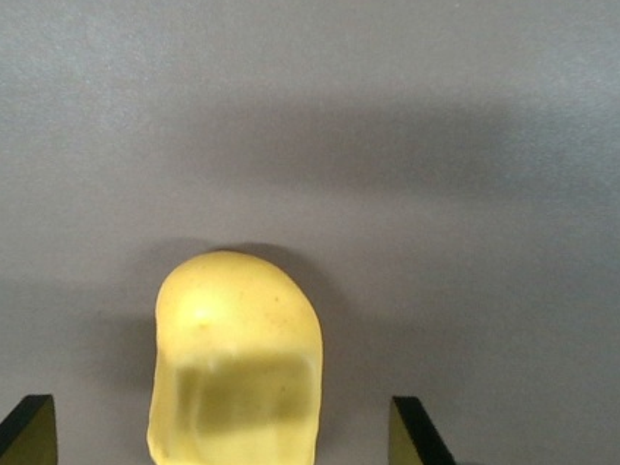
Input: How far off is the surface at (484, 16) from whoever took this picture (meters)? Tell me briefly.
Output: Close to 0.180 m.
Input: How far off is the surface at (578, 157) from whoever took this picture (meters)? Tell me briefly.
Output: Close to 0.190 m.
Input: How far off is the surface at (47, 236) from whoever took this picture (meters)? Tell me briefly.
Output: Close to 0.187 m.
